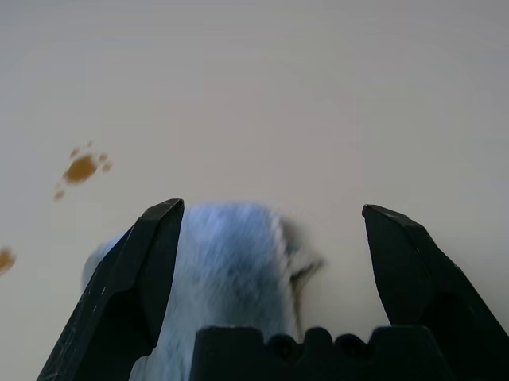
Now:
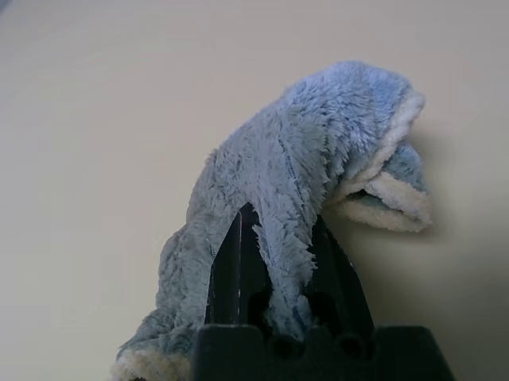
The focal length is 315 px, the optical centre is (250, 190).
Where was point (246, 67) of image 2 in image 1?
[109, 69]
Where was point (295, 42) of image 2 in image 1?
[139, 57]
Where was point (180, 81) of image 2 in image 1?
[70, 76]
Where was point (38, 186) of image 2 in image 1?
out of view
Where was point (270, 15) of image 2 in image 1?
[133, 40]
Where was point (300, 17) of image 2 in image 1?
[147, 42]
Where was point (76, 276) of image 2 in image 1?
out of view
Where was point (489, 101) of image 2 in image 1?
[199, 89]
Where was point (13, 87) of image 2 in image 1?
out of view
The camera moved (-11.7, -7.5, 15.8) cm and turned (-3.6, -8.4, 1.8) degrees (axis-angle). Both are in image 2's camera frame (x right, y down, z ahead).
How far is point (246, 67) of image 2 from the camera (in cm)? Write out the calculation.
Same point in image 1: (109, 69)
Lens distortion: small
With the camera's turn undone = (109, 69) rotated by (3.6, 8.4, -1.8) degrees = (155, 57)
Shift in x = 155 - 246 = -91 px
Pixels from centre = 155 - 250 = -95 px
Depth = (focal length × move right - pixels from centre × move ahead) / shift = (315 × (-11.7) - (-95) × 15.8) / (-91) = (-3685.5 - (-1501)) / (-91) = -2184.5 / (-91) = 24.0 cm
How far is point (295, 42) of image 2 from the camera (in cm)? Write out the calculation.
Same point in image 1: (139, 57)
Lens distortion: small
With the camera's turn undone = (139, 57) rotated by (3.6, 8.4, -1.8) degrees = (182, 42)
Shift in x = 182 - 295 = -113 px
Pixels from centre = 182 - 250 = -68 px
Depth = (focal length × move right - pixels from centre × move ahead) / shift = (315 × (-11.7) - (-68) × 15.8) / (-113) = (-3685.5 - (-1074.4)) / (-113) = -2611.1 / (-113) = 23.1 cm
